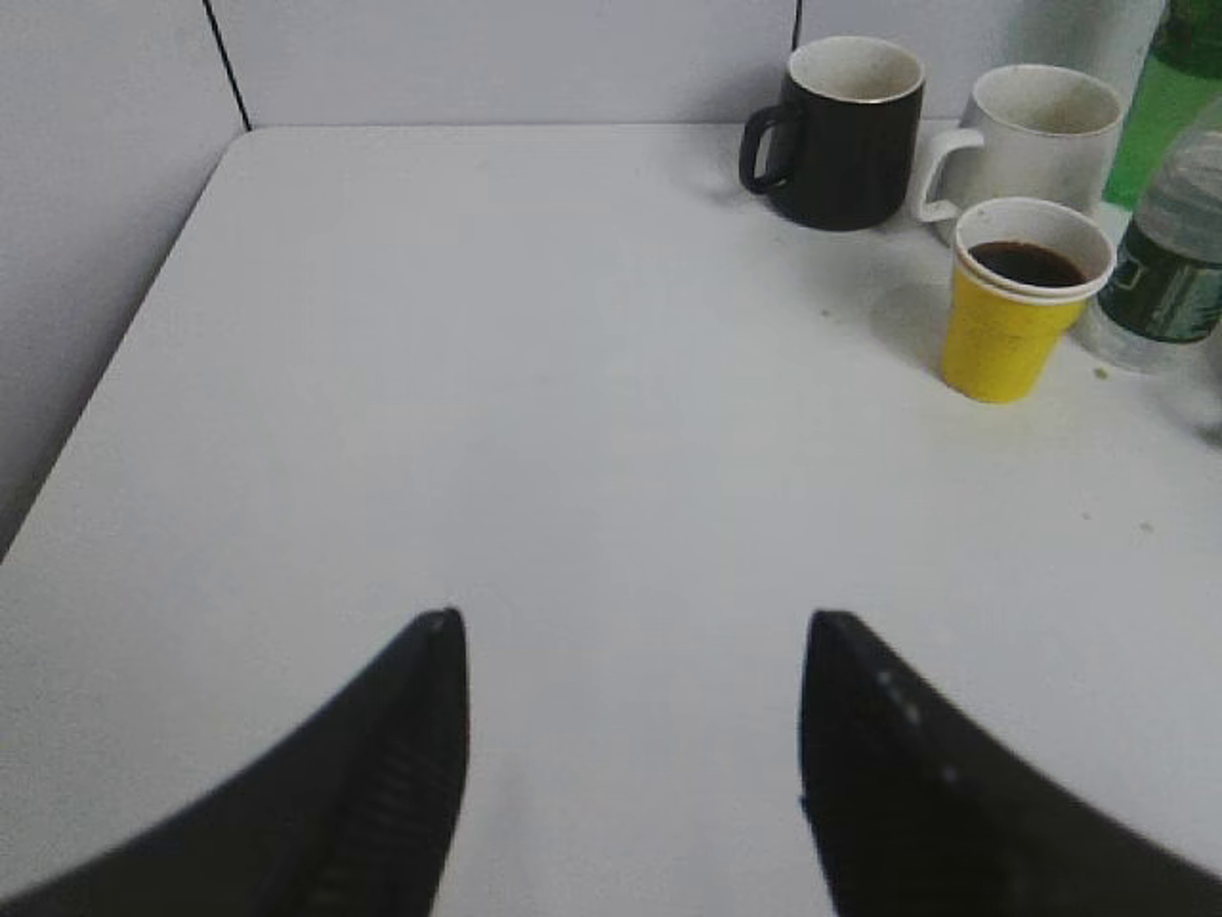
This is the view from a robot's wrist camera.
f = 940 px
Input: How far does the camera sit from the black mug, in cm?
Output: ~54.3 centimeters
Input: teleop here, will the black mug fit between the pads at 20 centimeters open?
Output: yes
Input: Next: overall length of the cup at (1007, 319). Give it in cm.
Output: ~9.9 centimeters
